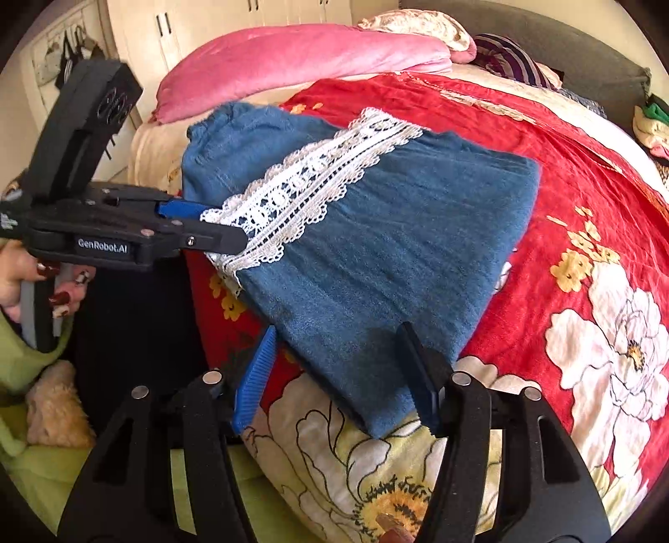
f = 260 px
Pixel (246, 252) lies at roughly 6.3 in from the camera.
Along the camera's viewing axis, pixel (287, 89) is 20.0 in out.
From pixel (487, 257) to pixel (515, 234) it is 1.2 in.
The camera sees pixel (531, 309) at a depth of 4.6 in.
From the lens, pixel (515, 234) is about 4.9 in away.
